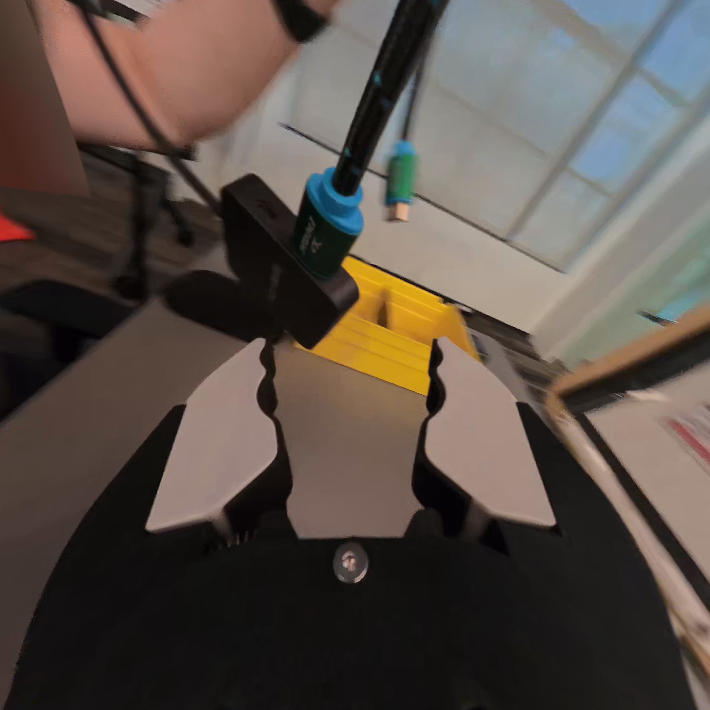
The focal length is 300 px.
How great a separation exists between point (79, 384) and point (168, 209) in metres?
1.716

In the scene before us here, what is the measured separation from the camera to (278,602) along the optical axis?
0.045 metres

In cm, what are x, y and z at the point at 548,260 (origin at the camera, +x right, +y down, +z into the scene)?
(195.0, -95.6, 300.1)

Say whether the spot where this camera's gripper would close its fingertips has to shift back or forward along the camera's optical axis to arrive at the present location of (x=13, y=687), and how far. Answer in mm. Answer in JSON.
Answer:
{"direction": "back", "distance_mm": 104}

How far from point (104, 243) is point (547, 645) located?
2.187 meters

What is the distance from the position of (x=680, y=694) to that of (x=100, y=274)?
1922mm

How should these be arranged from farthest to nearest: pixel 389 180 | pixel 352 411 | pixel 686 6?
pixel 686 6 > pixel 352 411 > pixel 389 180

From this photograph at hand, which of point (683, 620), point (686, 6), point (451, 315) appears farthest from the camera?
point (686, 6)

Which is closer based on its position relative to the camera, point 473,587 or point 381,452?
point 473,587

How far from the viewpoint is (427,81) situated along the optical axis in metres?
2.223

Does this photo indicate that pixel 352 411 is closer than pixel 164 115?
No

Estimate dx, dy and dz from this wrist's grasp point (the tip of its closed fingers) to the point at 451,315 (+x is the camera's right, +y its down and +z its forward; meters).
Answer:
(0.197, -0.073, 0.458)

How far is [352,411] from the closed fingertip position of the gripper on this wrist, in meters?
0.295

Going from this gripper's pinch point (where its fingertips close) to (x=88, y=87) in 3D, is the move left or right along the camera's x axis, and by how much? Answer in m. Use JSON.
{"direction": "left", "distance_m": 0.208}

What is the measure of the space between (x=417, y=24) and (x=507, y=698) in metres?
0.117

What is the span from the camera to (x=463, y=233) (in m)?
2.810

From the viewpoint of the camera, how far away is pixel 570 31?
205.7 centimetres

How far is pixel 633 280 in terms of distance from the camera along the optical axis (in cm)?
259.2

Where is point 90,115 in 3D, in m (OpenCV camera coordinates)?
(-0.218, -0.198, 0.246)

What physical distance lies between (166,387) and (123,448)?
7.9 centimetres

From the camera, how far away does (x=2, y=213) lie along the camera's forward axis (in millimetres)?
1453

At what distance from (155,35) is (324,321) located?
0.310m

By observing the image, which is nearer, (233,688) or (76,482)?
(233,688)

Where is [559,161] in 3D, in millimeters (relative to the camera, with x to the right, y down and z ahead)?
(1723, -1632, 2507)

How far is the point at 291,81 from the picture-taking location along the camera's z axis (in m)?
2.193

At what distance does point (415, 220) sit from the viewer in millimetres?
2744

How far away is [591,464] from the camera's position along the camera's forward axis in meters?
0.319
